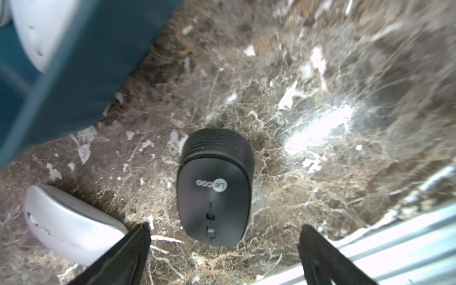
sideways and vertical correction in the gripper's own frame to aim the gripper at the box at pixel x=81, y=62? Left: 0.063 m and up: 0.086 m
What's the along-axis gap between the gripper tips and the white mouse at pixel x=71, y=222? 0.035 m
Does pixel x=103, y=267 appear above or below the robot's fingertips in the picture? Below
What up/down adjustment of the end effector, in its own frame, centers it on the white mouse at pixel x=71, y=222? Down: 0.036 m
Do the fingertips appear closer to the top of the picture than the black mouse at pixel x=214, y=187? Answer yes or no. No
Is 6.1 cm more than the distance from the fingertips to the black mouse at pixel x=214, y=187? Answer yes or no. Yes
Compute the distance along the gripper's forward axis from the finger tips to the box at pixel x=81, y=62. 0.017 m
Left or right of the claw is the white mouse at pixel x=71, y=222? Left
